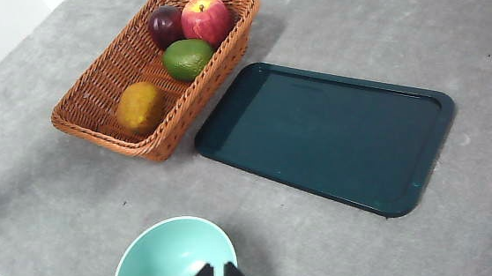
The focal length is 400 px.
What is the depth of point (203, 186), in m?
0.476
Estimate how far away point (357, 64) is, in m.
0.505
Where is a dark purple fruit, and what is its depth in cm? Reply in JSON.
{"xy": [164, 25], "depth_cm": 56.9}
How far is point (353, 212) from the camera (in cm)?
39.9
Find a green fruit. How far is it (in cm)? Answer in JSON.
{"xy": [188, 58], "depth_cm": 52.6}
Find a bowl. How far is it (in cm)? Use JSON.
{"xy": [167, 274], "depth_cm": 41.2}
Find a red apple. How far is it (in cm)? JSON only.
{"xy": [205, 18], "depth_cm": 53.2}
